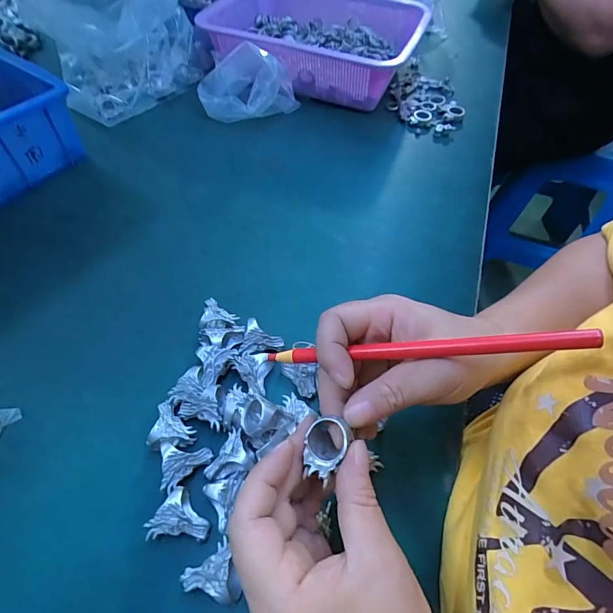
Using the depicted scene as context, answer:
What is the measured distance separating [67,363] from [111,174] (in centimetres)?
26.1

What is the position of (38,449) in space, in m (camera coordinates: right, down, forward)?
(-0.200, 0.107, 0.284)

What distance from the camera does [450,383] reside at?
0.199 metres

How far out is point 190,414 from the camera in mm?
294

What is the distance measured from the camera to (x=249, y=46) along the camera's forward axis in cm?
48.1

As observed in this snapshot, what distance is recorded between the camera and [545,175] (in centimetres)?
91.7

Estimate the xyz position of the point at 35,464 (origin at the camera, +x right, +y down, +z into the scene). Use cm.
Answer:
(-19.7, 11.5, 27.7)

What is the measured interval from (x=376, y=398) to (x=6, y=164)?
0.464m

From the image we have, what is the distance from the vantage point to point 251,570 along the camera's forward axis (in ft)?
0.496

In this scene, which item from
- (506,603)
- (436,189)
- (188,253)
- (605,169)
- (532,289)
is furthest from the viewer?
(605,169)

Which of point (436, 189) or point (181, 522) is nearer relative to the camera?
point (181, 522)

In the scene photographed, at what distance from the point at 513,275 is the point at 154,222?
104.1cm

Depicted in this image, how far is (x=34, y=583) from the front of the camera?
240mm

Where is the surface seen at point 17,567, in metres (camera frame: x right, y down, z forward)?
(-0.185, 0.167, 0.244)

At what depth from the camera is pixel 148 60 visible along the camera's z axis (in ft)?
1.790

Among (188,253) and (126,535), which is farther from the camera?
(188,253)

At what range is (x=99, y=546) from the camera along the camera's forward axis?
251 mm

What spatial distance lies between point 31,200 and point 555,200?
55.47 inches

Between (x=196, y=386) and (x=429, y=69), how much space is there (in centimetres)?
58.4

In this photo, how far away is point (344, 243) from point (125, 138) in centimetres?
34.0

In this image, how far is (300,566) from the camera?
15.6cm

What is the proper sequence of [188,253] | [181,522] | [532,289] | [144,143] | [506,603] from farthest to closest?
[144,143], [188,253], [532,289], [181,522], [506,603]

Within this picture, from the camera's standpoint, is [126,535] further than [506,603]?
Yes
